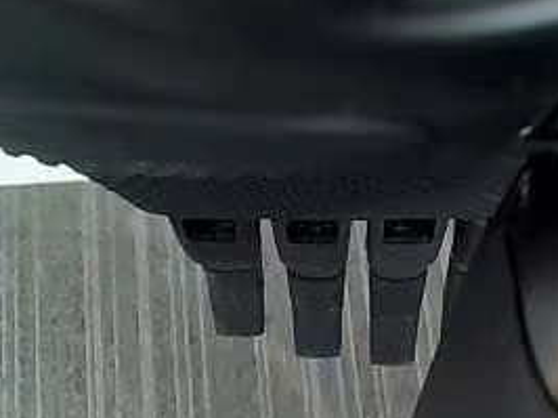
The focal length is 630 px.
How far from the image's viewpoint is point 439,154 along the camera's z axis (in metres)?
0.067

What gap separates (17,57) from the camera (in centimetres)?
6.1

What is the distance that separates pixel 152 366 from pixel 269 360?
11.1cm

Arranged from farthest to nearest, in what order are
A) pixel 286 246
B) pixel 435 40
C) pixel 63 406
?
pixel 63 406 > pixel 286 246 > pixel 435 40

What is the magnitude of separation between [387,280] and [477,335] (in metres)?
0.068

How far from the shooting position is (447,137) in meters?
0.063

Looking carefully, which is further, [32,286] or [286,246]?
[32,286]

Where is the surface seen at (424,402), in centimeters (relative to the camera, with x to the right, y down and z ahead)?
(1.8, 2.4, 7.6)

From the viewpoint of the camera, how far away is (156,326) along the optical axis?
2.048 ft

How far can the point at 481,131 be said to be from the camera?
0.062 metres

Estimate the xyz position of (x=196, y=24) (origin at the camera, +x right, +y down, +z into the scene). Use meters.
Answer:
(-0.006, -0.014, 0.056)

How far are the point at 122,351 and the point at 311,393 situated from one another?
183 millimetres

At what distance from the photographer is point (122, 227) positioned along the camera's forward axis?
0.665 meters

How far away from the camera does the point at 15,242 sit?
66.1 centimetres

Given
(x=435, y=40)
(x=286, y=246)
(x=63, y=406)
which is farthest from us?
(x=63, y=406)

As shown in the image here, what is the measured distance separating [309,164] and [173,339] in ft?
1.883

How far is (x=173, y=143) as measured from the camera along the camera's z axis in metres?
0.067

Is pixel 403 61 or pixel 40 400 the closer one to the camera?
pixel 403 61

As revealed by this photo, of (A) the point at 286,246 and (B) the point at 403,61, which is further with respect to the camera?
(A) the point at 286,246

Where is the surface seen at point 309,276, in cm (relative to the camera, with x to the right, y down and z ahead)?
(0.7, 1.5, 14.6)

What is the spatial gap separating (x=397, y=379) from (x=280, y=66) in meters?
0.581

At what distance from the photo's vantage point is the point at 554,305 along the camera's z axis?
0.058m
